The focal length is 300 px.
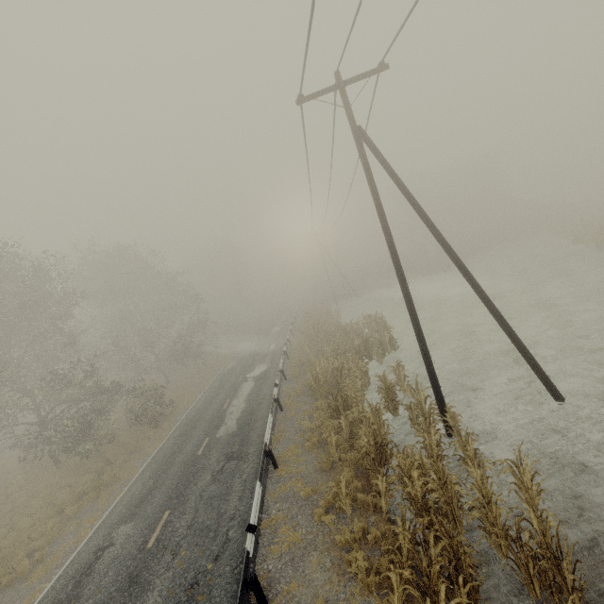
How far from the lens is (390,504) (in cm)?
878

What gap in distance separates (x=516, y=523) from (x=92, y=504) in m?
17.7

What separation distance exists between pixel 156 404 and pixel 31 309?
33.8ft

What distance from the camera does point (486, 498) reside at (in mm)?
6285

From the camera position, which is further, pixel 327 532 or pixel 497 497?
pixel 327 532

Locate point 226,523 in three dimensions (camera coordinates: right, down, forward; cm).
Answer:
(-242, 713, 973)

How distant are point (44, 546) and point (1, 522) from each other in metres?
5.20

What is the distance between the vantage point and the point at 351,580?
686 centimetres

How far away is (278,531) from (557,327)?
54.0ft

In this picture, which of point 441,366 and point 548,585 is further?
point 441,366

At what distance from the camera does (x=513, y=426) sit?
10102 mm

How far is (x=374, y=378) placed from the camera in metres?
17.6

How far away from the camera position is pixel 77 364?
21.7m

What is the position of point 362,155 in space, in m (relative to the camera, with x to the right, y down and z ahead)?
(1.93, -4.65, 9.56)

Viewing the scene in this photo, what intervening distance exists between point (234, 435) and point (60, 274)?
701 inches

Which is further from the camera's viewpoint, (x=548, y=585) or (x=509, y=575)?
(x=509, y=575)

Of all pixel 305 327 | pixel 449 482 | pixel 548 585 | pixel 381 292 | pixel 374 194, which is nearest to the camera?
pixel 548 585

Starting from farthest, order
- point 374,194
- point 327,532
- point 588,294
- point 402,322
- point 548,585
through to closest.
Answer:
1. point 402,322
2. point 588,294
3. point 374,194
4. point 327,532
5. point 548,585

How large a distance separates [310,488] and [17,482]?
936 inches

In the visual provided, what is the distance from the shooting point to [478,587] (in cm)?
571

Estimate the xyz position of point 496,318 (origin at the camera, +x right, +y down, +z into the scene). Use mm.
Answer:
(6443, 546, 9984)
